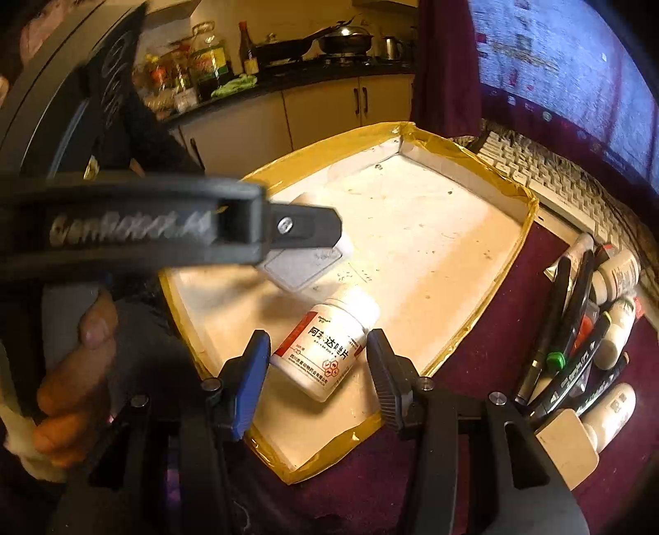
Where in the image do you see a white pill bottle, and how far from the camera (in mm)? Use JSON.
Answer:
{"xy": [329, 342], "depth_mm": 105}

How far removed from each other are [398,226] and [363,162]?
0.100 meters

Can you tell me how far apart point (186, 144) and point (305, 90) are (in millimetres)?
461

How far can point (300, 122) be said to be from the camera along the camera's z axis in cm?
81.5

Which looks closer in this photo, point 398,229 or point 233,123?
point 398,229

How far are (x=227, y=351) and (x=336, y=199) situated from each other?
6.49 inches

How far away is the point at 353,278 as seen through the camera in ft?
0.573

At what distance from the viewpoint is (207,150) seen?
27.40 inches

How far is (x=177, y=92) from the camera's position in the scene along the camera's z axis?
2.175 ft

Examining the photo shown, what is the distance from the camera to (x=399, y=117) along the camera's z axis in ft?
3.387

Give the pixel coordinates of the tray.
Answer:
(507,261)

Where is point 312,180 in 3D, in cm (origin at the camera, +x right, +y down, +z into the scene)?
(-0.5, -8.6, 23.5)

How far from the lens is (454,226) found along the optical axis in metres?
0.199

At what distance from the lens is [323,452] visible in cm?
8.0

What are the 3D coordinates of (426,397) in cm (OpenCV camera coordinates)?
(3.5, 4.1, 6.9)

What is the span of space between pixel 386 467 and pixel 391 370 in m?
0.064

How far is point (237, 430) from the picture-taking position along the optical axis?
0.062 meters

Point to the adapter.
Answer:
(296,273)

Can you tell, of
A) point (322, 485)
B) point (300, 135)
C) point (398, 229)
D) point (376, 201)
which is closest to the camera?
point (322, 485)

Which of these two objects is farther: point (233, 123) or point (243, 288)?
point (233, 123)
